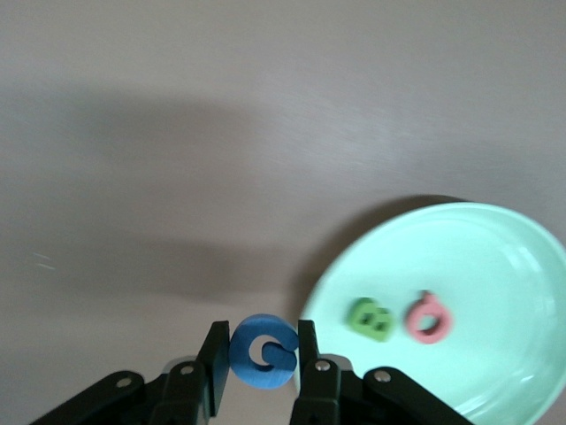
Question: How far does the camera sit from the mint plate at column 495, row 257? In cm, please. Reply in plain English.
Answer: The z-distance from the camera to the mint plate at column 495, row 257 is 23.9 cm.

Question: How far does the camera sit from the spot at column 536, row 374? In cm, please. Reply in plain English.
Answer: The z-distance from the camera to the spot at column 536, row 374 is 25.0 cm.

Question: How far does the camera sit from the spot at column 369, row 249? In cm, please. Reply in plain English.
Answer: The z-distance from the camera to the spot at column 369, row 249 is 22.5 cm.

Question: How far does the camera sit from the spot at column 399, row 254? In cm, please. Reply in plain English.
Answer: The z-distance from the camera to the spot at column 399, row 254 is 23.1 cm.

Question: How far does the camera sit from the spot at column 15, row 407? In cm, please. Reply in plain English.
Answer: The z-distance from the camera to the spot at column 15, row 407 is 23.1 cm.

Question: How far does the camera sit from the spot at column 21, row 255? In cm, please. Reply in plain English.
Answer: The z-distance from the camera to the spot at column 21, row 255 is 21.0 cm.

